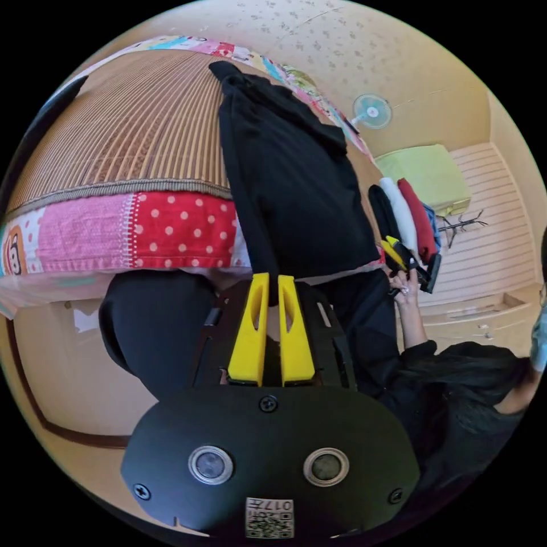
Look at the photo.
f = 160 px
Give the depth of the spot at <384, 231> relative to the camera.
A: 56 cm B: 27 cm C: 115 cm
A
How far would I have to move to get from the spot at <192, 307> to the spot at <185, 283> in a straight line?
A: 12 cm B: 1 cm C: 6 cm D: 3 cm
D
does the spot at <192, 307> exceed 10 cm in distance from the camera
A: Yes B: No
A
What is the true 3D distance from the spot at <164, 317> to the spot at <384, 231>?
A: 136 cm B: 74 cm
B
How far is it from the spot at <149, 265> over to the spot at <390, 160>?
A: 562 cm B: 140 cm C: 281 cm
C
The spot at <164, 317> or the spot at <390, 160>: which one is nearer the camera?
A: the spot at <164, 317> B: the spot at <390, 160>
A
Find the distance between the spot at <185, 283> and the camera.
A: 16 cm B: 33 cm C: 71 cm
A
